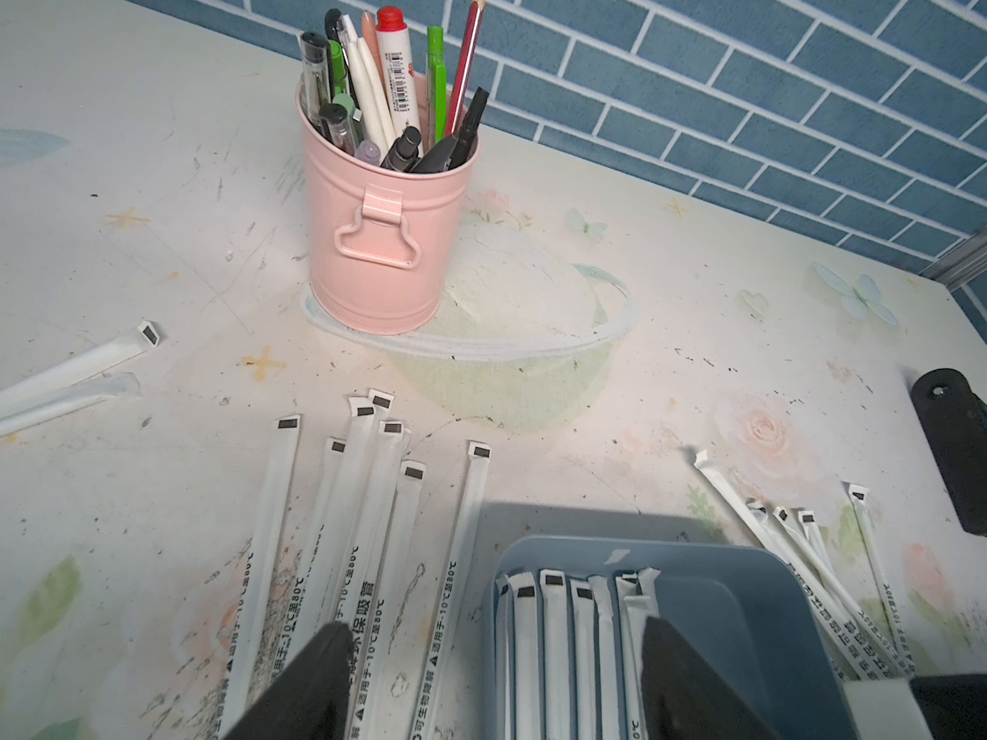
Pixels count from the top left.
**Question:** Which way is the pink cup from the fingertips, left or right, and how far, in millimeters? No need to be exact.
**Answer:** left: 54 mm

**Question:** in gripper frame, up/down to the pink cup, in millimeters? No need to be exact.
**Answer:** up: 59 mm

**Question:** how far till the fingertips are even with the pink cup
I need it in millimeters. No need to be exact.
**Answer:** approximately 164 mm

